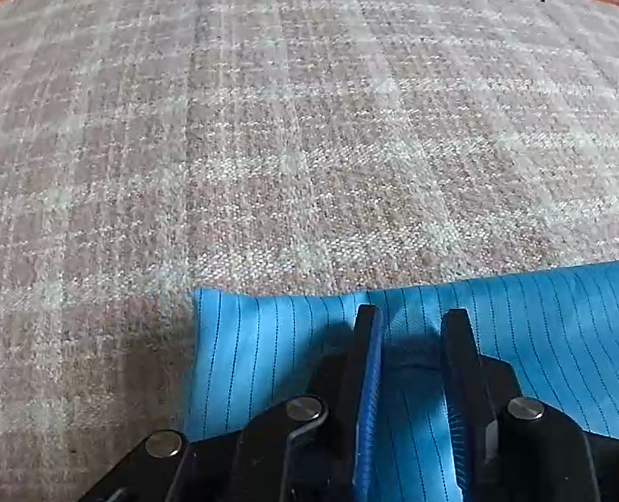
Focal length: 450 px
> The spot at (x=482, y=333) — depth? In centimetres, please. A rough figure will do.
13
> Report the depth value at the spot at (x=484, y=234). In centimetres, please. A rough figure will do.
18
> What's the camera depth reading for the spot at (x=283, y=376)? In centimetres, please. A rough figure will do.
12
> What distance separates the spot at (x=517, y=501) from the camera? In centimetres, please. A rough figure will do.
6
> What depth would a depth sensor at the camera report for the spot at (x=331, y=51)? In centimetres, please. A rough figure will do.
22
